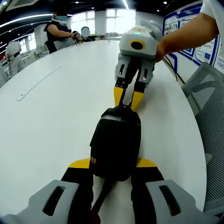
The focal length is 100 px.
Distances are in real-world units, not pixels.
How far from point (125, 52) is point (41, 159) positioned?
0.269m

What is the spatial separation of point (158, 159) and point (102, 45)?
4.013 feet

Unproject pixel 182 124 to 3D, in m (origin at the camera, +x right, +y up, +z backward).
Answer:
(0.169, -0.030, -0.191)

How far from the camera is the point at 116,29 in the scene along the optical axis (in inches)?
155.50

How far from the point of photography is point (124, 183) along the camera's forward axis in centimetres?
11.7

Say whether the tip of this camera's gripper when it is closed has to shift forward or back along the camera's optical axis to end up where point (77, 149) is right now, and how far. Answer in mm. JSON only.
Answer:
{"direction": "forward", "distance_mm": 41}

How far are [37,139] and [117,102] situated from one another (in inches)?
7.65

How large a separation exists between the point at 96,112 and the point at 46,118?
129 mm

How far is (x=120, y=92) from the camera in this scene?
0.206 m

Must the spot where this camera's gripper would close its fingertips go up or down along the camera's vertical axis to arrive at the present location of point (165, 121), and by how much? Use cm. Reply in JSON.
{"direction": "up", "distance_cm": 4.0}

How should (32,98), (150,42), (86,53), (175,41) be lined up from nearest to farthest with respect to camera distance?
(150,42), (175,41), (32,98), (86,53)

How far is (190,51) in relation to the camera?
1423 millimetres

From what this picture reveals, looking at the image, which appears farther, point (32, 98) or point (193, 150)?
point (32, 98)

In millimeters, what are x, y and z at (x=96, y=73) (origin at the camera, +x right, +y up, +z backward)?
(-59, 146, -356)

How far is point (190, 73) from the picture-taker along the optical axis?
1.606 metres

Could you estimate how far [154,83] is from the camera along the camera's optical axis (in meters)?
0.315

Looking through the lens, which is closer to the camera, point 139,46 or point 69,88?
point 139,46

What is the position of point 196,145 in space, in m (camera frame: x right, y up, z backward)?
(0.187, -0.074, -0.150)

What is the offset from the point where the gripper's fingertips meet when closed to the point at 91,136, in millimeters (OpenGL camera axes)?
(-47, 17, -61)

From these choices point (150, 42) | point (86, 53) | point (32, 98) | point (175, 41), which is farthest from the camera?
point (86, 53)

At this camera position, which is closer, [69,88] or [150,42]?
[150,42]

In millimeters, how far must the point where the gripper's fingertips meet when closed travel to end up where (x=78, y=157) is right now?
73

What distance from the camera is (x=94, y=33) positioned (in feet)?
13.686

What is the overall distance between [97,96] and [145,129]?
145mm

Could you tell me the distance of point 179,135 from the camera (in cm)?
17.1

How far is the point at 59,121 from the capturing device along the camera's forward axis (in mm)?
197

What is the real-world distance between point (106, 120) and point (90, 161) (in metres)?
0.048
